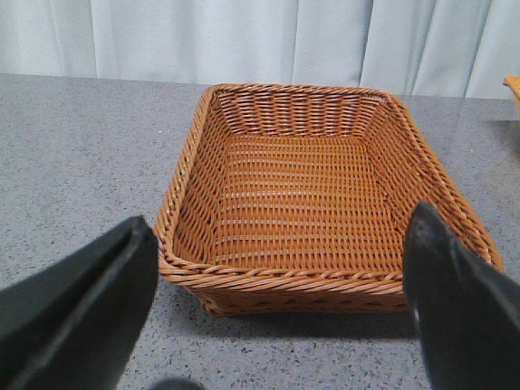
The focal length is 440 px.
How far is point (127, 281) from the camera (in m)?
0.089
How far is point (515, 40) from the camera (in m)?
0.726
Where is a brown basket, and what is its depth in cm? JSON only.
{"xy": [296, 186], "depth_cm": 47.1}
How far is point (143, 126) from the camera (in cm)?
58.9
